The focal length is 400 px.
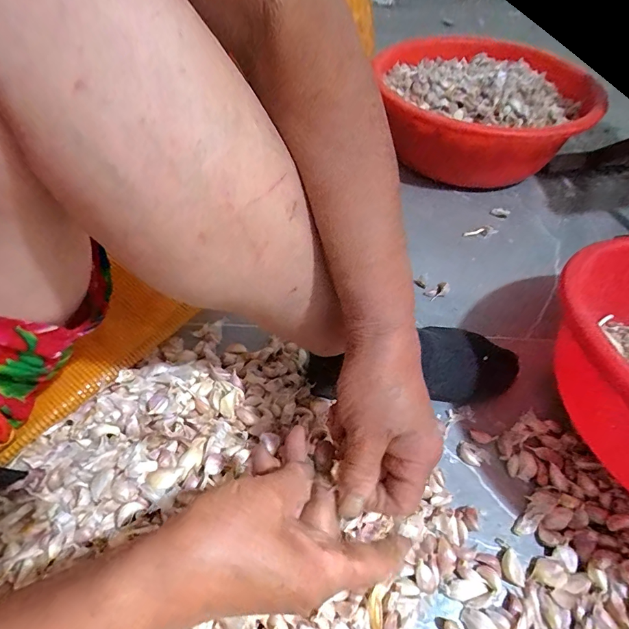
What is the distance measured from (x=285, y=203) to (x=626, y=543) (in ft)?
1.31

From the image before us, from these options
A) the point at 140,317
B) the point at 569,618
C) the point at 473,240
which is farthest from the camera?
the point at 473,240

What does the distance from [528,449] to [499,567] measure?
12.3 cm

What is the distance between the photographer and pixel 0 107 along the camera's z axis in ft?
0.52

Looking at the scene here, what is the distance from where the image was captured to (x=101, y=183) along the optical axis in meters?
0.18

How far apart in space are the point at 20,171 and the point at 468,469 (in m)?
0.43

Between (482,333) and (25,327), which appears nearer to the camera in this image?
(25,327)

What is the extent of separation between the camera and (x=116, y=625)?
0.579 feet

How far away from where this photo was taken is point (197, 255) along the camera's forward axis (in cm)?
22.8

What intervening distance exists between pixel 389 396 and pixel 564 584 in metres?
0.25

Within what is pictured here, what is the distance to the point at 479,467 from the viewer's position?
40.4 centimetres

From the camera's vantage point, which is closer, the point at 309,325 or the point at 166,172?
the point at 166,172

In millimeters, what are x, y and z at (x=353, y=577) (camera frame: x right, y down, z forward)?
(22, 148, 223)

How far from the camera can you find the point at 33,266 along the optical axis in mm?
257

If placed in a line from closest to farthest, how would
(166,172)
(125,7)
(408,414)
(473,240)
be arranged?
(125,7) → (166,172) → (408,414) → (473,240)

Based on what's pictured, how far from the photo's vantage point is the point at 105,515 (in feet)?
1.05

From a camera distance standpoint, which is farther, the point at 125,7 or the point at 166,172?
the point at 166,172

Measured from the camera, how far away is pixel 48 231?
0.824ft

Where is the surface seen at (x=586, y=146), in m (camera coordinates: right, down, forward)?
(0.619, -0.383, 0.905)

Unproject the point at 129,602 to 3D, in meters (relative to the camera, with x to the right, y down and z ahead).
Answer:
(-0.084, 0.131, 0.181)

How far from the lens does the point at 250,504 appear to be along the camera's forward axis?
0.703 feet

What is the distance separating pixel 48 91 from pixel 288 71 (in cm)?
13.2

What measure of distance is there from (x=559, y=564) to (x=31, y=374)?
474 mm
